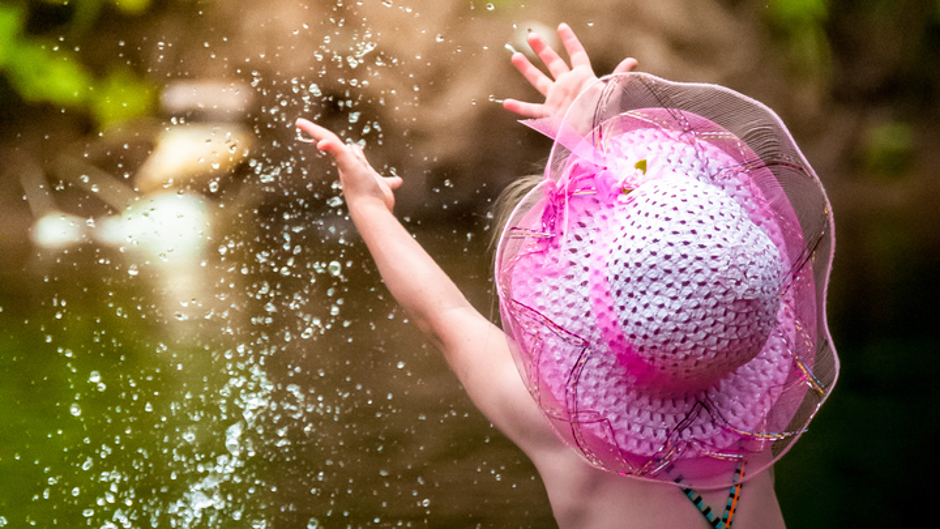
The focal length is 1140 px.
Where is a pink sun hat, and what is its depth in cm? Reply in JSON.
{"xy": [673, 281], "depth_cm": 85.0}
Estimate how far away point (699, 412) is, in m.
0.917
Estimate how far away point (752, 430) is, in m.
0.939
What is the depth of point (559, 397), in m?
0.915
